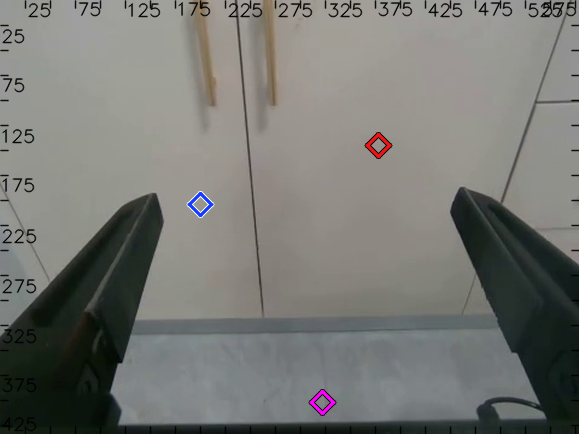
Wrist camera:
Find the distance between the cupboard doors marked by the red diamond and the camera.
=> That's 54.7 cm.
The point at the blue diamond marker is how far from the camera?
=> The depth is 59.5 cm.
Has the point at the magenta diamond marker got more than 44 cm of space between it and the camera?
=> yes
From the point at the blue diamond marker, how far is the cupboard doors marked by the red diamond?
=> approx 27.1 cm
